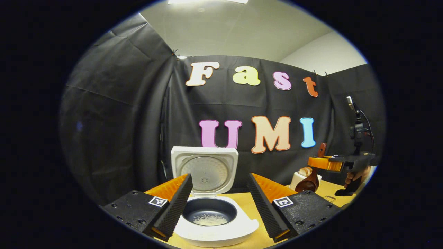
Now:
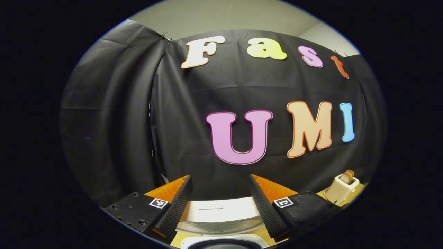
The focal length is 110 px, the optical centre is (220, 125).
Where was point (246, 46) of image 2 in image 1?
[233, 73]
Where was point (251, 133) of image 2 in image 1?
[227, 135]
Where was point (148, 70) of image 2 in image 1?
[162, 82]
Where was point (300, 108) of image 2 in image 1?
[261, 120]
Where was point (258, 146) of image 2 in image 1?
[231, 144]
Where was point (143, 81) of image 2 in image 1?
[159, 91]
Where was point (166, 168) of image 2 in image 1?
[167, 154]
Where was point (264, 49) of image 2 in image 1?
[245, 77]
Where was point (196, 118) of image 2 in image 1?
[192, 122]
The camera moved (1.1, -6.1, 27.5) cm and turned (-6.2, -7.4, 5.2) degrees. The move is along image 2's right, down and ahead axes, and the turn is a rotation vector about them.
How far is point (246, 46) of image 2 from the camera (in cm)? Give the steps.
Match in image 1: (233, 73)
Lens distortion: too large to triangulate
Depth by eye ≈ 46.8 cm
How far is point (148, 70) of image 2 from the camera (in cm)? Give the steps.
Match in image 1: (162, 82)
Lens distortion: too large to triangulate
Depth by eye ≈ 43.7 cm
